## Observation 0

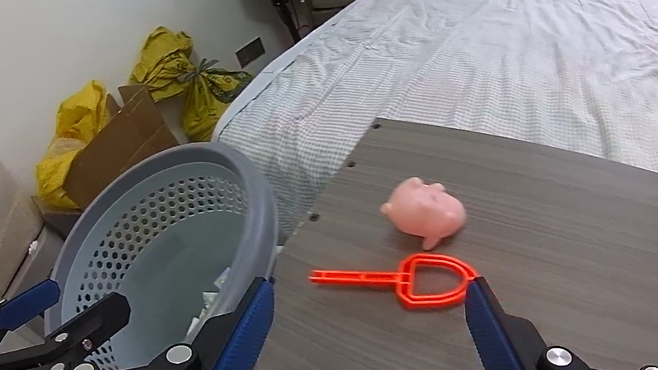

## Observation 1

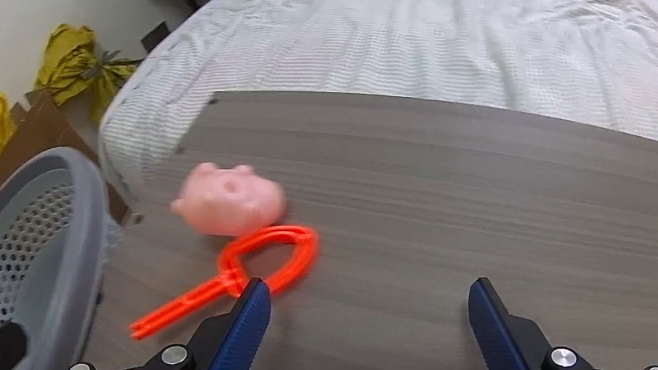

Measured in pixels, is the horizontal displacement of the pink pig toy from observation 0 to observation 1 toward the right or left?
left
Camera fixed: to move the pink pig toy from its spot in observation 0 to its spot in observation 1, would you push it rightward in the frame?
no
